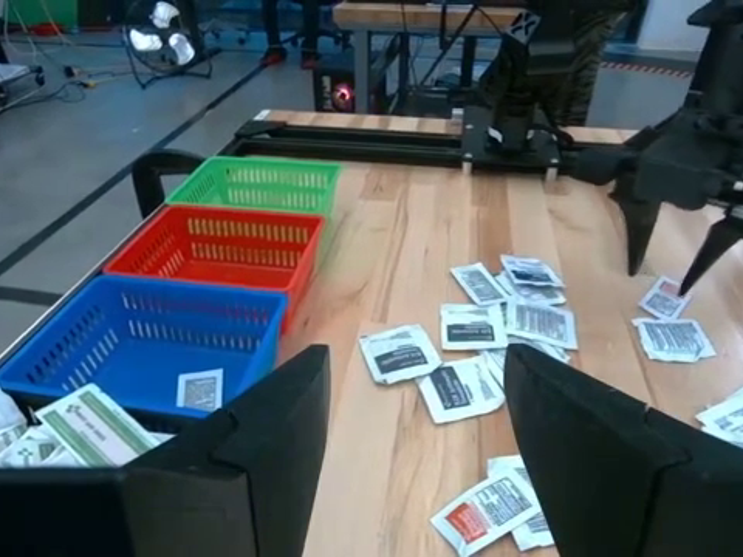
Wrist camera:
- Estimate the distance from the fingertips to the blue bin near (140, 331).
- Distance is 0.345 m.
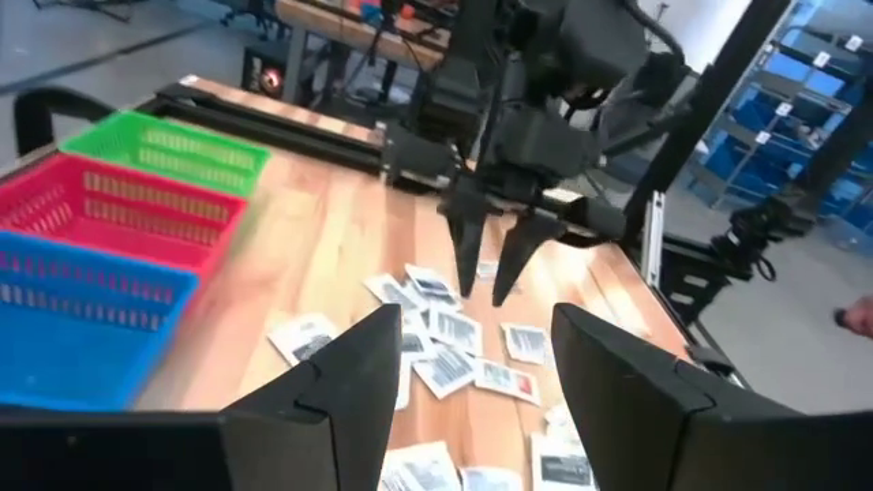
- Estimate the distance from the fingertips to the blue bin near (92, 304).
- Distance is 0.314 m.
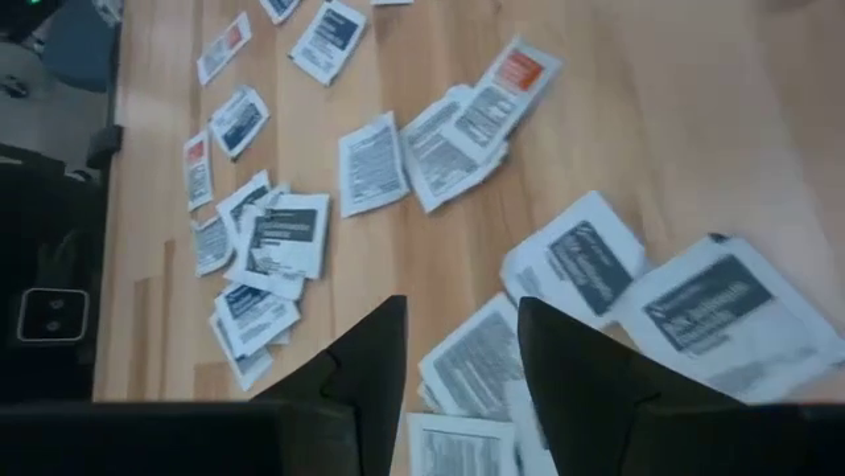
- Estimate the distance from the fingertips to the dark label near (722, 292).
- Distance is 0.108 m.
